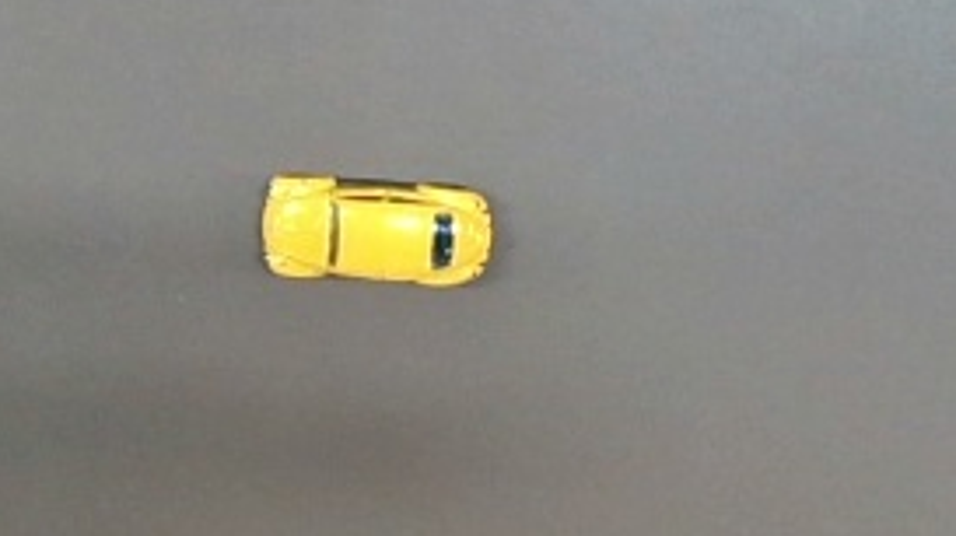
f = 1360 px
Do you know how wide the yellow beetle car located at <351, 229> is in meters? About 0.043 m.
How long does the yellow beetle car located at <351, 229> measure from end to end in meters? About 0.104 m.
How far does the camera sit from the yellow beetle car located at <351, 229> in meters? About 0.606 m.
